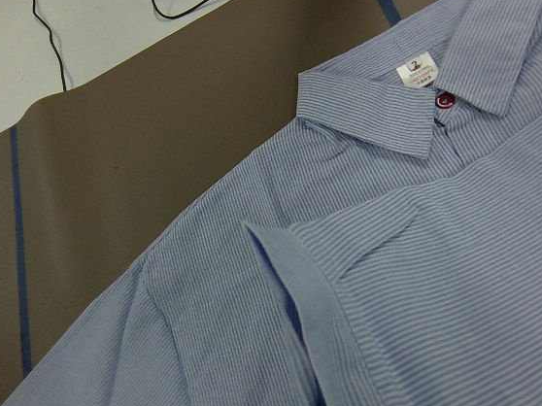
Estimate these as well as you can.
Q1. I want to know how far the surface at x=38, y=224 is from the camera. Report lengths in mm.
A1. That's 437 millimeters.

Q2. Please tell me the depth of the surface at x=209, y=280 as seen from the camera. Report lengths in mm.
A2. Somewhere near 351 millimeters.

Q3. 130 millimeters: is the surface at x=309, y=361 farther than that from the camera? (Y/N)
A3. Y

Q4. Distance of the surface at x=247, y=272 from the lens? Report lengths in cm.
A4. 34 centimeters, roughly.

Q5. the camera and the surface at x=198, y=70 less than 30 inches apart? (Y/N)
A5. Y

